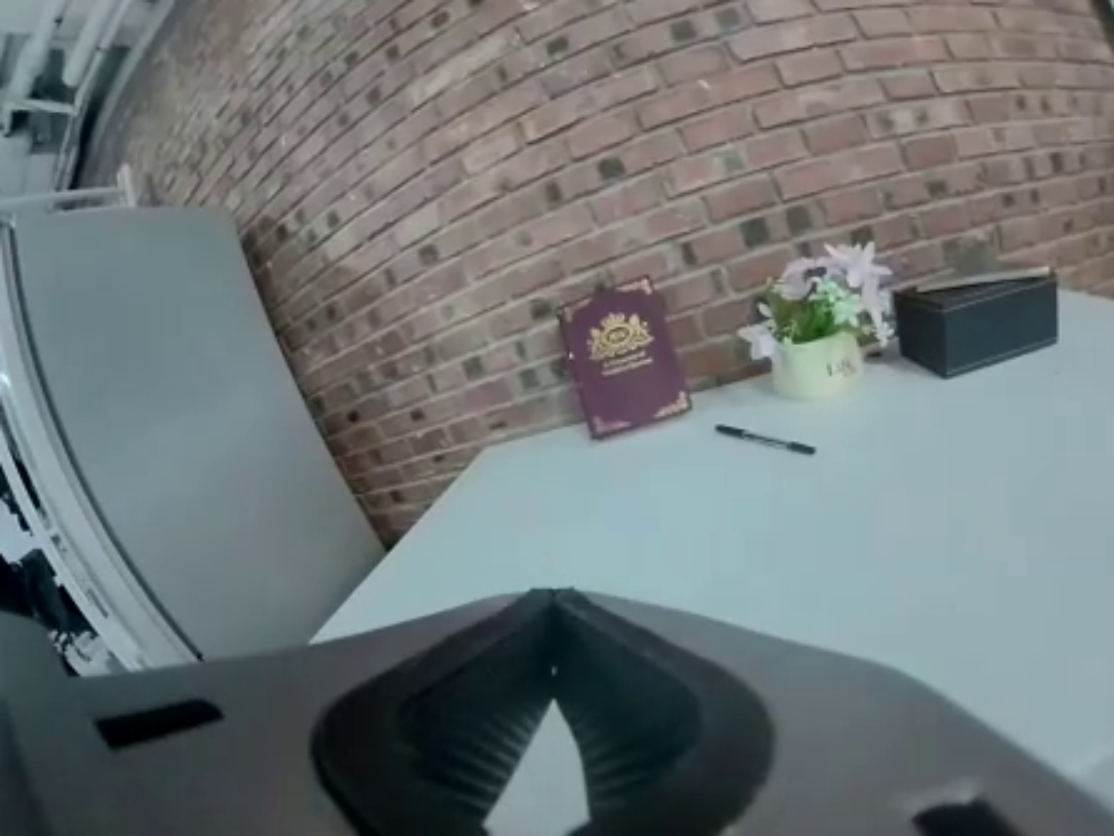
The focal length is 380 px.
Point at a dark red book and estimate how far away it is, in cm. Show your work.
Pixel: (623, 355)
Opposite edges: (602, 287), (641, 426)
Apparent span = √((641 - 602)² + (426 - 287)²) = 144 px
Physical span ≈ 22.5 cm
Depth = focal length × physical span / apparent span = 380 × 22.5 / 144 = 59.4 cm
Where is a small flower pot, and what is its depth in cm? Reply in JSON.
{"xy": [815, 340], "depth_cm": 41.7}
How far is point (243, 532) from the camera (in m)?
0.567
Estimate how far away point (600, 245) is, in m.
0.593
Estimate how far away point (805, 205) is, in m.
0.493
